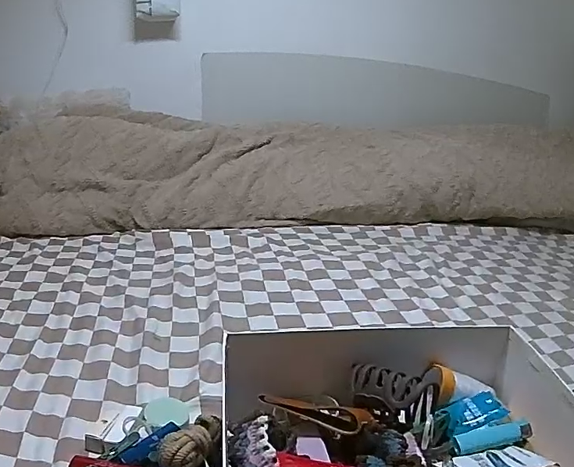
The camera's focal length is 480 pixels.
(1) closer to camera: the surface at (250,346) or the surface at (49,53)?
Solution: Should be the surface at (250,346).
(2) closer to camera: the surface at (247,380) or the surface at (413,29)?
Solution: Should be the surface at (247,380).
(3) closer to camera: the surface at (237,314) or the surface at (76,80)?
Solution: Should be the surface at (237,314).
(4) 0.85 meters: is the surface at (35,383) farther than that from the camera? (Y/N)
Solution: N
(5) In three-dimensional space, how far apart are the surface at (413,29) and the surface at (237,314)?
Solution: About 1.112 meters apart.
(6) Q: distance between the surface at (247,380) and the surface at (49,53)?
Solution: Looks like 1.183 meters.
